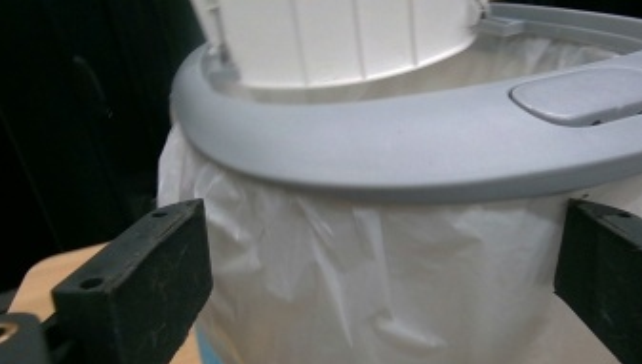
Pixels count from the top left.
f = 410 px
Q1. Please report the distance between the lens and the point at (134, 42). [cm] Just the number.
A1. 187.1

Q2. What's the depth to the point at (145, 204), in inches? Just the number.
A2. 68.5

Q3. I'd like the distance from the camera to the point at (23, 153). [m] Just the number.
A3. 1.192

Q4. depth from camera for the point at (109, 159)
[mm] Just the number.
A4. 1386

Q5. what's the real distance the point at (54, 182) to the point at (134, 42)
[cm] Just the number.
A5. 85.5

